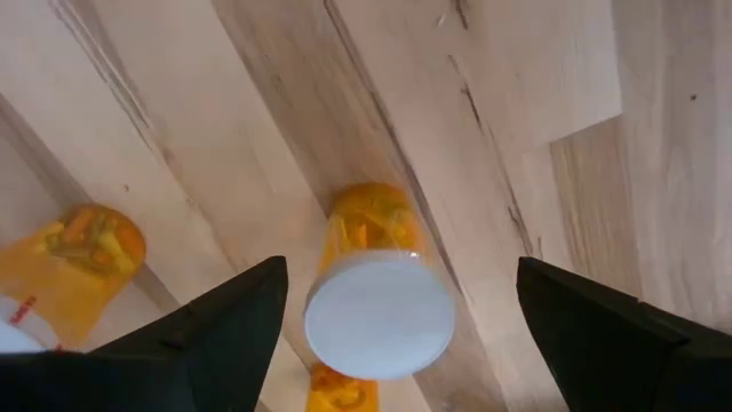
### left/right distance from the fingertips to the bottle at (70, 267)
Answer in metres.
Left by 0.122 m.

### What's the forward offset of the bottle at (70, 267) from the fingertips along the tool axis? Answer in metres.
0.023 m.

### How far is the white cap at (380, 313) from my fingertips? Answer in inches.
0.6 in.

